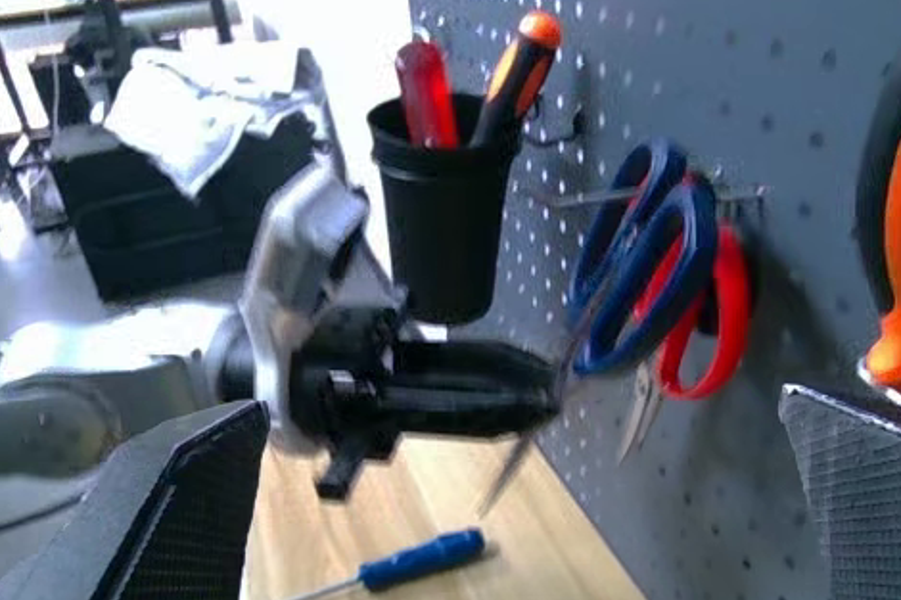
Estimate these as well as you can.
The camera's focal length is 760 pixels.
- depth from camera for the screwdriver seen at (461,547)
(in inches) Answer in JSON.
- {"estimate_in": 20.2}
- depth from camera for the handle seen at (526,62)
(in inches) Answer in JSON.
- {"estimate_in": 14.4}
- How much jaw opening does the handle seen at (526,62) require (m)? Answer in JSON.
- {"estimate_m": 0.024}
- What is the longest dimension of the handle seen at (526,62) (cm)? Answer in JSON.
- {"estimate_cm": 7.0}
